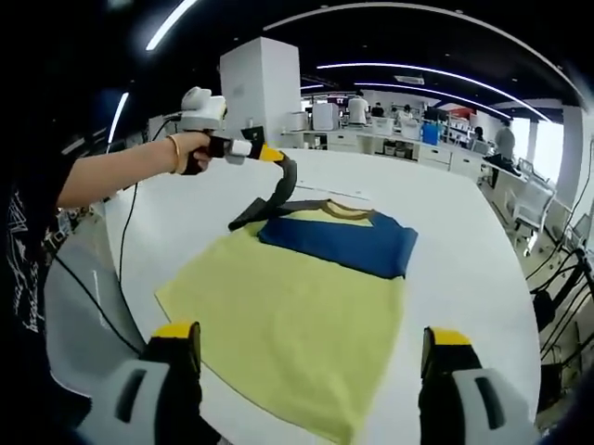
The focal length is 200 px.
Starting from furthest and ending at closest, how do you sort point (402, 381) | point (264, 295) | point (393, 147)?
point (393, 147) → point (264, 295) → point (402, 381)

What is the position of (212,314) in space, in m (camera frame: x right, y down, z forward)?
(-0.136, 0.112, 0.241)

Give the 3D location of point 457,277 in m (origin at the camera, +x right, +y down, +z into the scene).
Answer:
(0.260, 0.071, 0.261)

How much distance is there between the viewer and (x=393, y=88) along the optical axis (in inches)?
184.12

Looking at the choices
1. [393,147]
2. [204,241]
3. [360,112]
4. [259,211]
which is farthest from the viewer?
[393,147]

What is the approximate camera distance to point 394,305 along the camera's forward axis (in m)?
0.24

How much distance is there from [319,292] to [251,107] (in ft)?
10.31

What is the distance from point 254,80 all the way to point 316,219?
300.1cm

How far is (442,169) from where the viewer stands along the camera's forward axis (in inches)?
68.25

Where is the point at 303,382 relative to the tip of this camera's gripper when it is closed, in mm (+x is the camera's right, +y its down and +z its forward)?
(-15, 100, 38)

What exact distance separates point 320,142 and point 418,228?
10.655ft

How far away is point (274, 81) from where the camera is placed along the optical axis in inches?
89.91

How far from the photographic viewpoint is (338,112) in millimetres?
2304

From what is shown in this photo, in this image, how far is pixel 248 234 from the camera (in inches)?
15.93

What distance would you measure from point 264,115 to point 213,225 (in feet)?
8.86

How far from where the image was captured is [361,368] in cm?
17.4

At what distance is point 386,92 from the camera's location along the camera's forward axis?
487.1 centimetres

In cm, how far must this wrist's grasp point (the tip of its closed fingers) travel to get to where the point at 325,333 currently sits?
10.9

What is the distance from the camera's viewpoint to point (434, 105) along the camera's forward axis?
4289 mm

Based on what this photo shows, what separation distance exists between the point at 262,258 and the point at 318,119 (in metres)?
2.47

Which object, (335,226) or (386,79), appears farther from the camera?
(386,79)

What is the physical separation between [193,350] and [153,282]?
33.2cm

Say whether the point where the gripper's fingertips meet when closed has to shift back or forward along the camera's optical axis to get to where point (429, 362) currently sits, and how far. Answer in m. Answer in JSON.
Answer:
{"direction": "back", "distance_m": 0.060}

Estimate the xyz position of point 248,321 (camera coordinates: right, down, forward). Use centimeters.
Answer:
(-7.8, 11.3, 23.5)

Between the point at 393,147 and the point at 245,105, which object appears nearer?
the point at 245,105

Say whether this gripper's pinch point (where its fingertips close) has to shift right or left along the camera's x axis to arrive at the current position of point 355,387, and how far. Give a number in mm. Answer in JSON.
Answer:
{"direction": "right", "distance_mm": 40}

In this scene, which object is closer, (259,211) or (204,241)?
(204,241)
